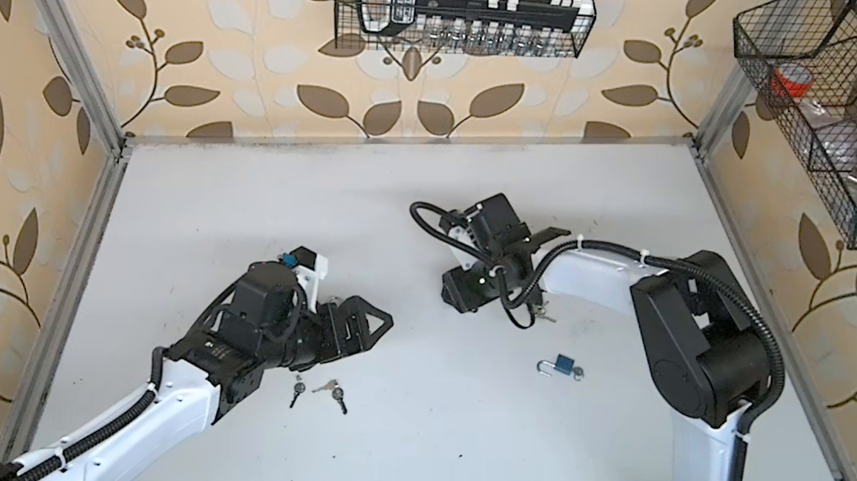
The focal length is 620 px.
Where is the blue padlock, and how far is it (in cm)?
(560, 366), 92.7 cm
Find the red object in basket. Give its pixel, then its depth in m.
(792, 79), 0.900 m
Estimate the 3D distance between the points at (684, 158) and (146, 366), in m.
1.071
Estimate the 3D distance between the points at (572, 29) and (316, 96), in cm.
50.1
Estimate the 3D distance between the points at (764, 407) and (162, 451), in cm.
51.5
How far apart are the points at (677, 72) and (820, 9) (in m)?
0.228
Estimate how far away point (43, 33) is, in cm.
104.3
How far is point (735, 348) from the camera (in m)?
0.536
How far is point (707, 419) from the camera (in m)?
0.543
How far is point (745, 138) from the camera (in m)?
1.155
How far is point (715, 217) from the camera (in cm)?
111.2
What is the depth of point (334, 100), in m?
1.185
